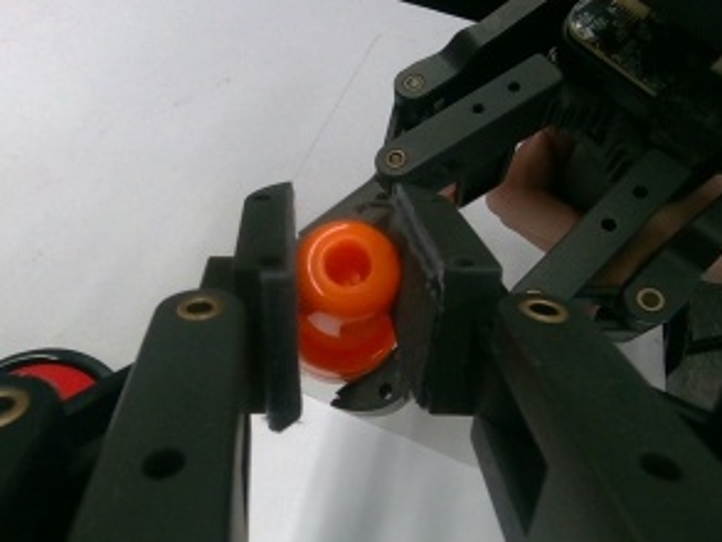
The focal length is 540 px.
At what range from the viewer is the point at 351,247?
10.6 cm

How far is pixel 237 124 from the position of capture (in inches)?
12.11

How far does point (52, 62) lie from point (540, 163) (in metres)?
0.290

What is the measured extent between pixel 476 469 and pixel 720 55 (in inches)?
6.15

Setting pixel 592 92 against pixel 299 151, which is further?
pixel 299 151

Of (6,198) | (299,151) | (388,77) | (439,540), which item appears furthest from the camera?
(388,77)

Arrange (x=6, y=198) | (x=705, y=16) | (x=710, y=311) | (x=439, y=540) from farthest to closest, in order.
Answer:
(x=710, y=311) → (x=6, y=198) → (x=439, y=540) → (x=705, y=16)

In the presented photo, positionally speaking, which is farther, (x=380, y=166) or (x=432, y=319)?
(x=380, y=166)

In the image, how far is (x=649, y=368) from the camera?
10.28 inches

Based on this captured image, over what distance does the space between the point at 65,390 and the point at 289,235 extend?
0.139 meters

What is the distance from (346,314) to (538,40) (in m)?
0.097

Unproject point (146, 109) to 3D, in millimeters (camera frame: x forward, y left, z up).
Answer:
(299, 124, 94)

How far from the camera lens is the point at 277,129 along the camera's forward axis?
312 mm

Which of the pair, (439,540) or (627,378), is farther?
(439,540)

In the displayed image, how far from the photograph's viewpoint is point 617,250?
0.123 metres

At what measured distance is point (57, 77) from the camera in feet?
0.987

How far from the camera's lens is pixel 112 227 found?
0.245 meters

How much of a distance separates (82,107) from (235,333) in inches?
10.98

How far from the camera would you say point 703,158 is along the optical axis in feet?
0.414

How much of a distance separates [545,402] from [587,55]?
10.0 centimetres

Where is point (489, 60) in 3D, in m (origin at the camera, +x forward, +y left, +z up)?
(0.144, -0.033, 0.055)

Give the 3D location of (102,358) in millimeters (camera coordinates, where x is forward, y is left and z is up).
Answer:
(206, 105, -35)

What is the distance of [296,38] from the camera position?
0.376 meters
